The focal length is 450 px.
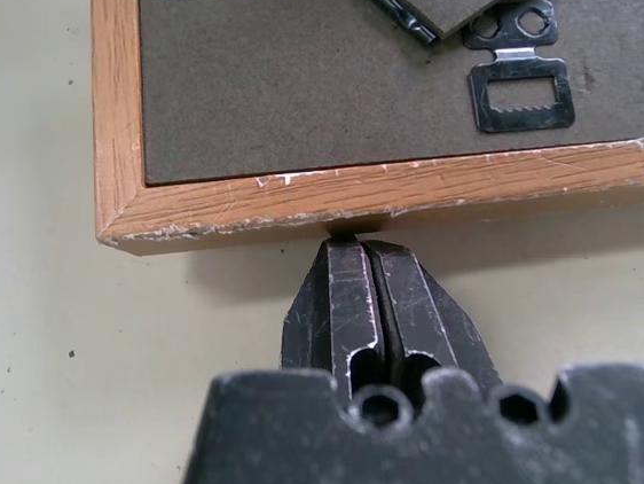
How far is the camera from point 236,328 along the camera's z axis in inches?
4.58

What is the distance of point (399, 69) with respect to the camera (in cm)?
9.6

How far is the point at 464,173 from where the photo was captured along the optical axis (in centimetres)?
9.0

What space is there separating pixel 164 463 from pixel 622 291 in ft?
0.398

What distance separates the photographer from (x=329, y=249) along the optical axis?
92mm

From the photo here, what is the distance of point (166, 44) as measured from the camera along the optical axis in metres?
0.098

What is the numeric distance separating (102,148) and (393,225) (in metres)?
0.063

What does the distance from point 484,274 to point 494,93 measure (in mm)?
45

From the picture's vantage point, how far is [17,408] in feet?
0.369

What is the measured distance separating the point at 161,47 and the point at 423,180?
63mm

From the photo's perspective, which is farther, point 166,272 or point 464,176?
point 166,272

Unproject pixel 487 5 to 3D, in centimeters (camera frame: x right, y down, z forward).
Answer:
(3.6, -5.1, 9.6)

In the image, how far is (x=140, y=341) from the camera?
116 mm

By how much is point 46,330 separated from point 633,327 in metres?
0.149

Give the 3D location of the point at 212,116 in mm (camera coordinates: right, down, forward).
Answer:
(-23, -26, 94)

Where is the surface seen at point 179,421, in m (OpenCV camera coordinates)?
(-0.035, 0.044, 0.111)

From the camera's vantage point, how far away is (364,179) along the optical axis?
90 millimetres

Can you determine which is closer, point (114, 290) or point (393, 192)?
point (393, 192)

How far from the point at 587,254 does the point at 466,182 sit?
0.163ft

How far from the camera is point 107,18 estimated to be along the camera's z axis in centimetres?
9.9
